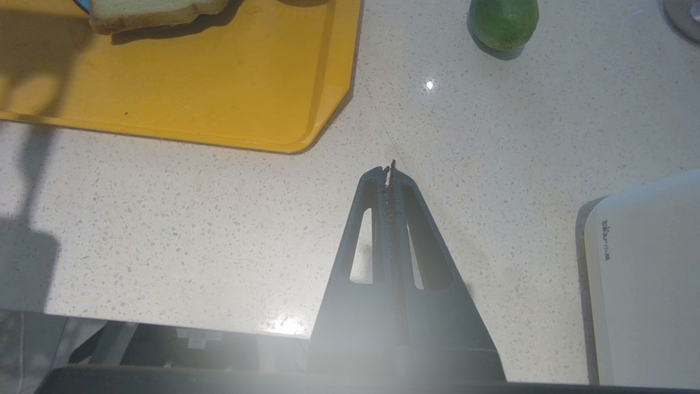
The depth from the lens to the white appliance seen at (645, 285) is 23.9 centimetres.
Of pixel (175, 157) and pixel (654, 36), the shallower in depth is pixel (175, 157).
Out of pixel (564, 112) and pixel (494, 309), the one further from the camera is pixel (564, 112).
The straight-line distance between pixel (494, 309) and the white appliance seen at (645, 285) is 10.7 centimetres.
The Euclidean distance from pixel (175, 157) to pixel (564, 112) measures 38.2 centimetres.
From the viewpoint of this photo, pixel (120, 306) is 28.4 centimetres away.
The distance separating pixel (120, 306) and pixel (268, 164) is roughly 16.9 centimetres.
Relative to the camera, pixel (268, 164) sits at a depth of 31.9 centimetres.
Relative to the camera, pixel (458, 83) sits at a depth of 34.7 centimetres.
